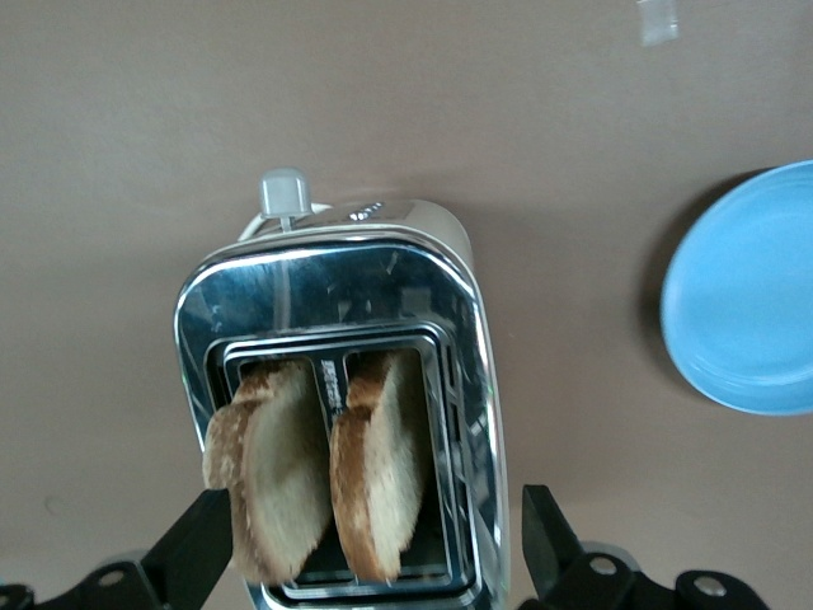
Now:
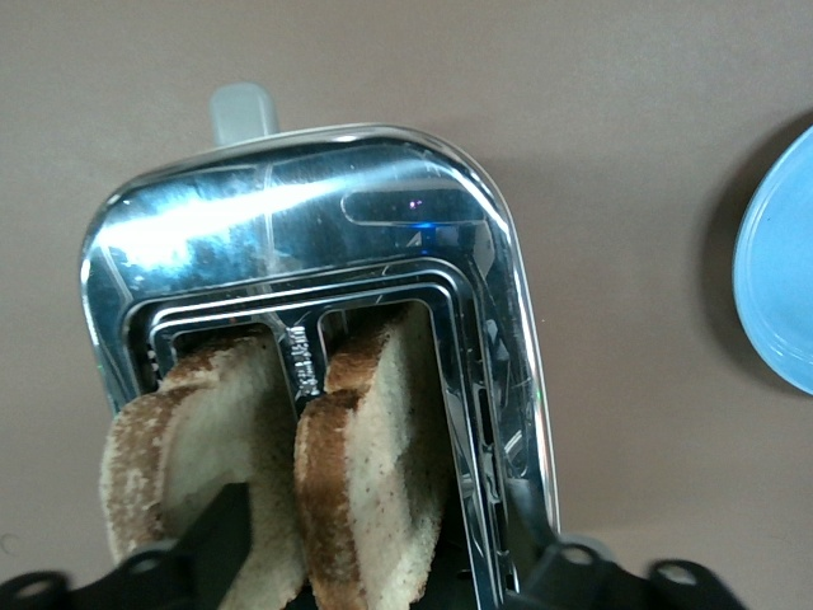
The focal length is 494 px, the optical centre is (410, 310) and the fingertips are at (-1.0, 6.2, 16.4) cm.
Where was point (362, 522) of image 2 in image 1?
[372, 495]
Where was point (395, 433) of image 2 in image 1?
[393, 434]
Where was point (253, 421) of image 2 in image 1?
[292, 422]
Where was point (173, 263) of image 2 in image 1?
[244, 316]
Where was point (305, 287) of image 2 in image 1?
[335, 335]
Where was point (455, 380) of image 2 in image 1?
[436, 400]
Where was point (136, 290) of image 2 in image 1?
[216, 332]
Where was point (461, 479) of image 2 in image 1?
[438, 466]
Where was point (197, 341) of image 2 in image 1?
[253, 364]
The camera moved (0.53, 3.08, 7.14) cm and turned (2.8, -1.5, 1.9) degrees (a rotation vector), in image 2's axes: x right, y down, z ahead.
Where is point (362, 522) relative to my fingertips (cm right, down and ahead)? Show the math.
Match in image 1: (372, 495)
Lens distortion: small
Corrected for the turn = (372, 495) rotated by (-2.8, 1.5, -1.9) degrees = (391, 524)
Disparity in x = 391 - 362 = 29 px
Pixels from centre = 391 - 410 = -19 px
Depth = (focal length * move right - pixels from centre * move ahead) / disparity = (494 * 0.53 - (-19) * 7.14) / 29 = (261.82 - (-135.66)) / 29 = 397.48 / 29 = 13.7 cm
Right of the camera = (x - centre x) * depth / focal length = (362 - 410) * 13.7 / 494 = -1.3 cm
Down from the camera = (y - centre y) * depth / focal length = (522 - 310) * 13.7 / 494 = 5.9 cm
From the fingertips = (right, down, depth) - fingertips = (-1.3, 5.9, 13.7) - (-1.0, 6.2, 16.4) = (-0.3, -0.3, -2.7) cm
Between the fingers? maybe
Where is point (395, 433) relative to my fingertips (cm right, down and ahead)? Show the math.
Match in image 1: (393, 434)
Lens distortion: small
Corrected for the turn = (393, 434) rotated by (-2.8, 1.5, -1.9) degrees = (410, 460)
Disparity in y = 460 - 433 = 27 px
Pixels from centre = 460 - 310 = 150 px
Depth = (focal length * move down - pixels from centre * move ahead) / disparity = (494 * 3.08 - 150 * 7.14) / 27 = (1521.52 - 1071) / 27 = 450.52 / 27 = 16.7 cm
Right of the camera = (x - centre x) * depth / focal length = (395 - 410) * 16.7 / 494 = -0.5 cm
Down from the camera = (y - centre y) * depth / focal length = (433 - 310) * 16.7 / 494 = 4.2 cm
From the fingertips = (right, down, depth) - fingertips = (-0.5, 4.2, 16.7) - (-1.0, 6.2, 16.4) = (0.5, -2.0, 0.3) cm
Between the fingers? no
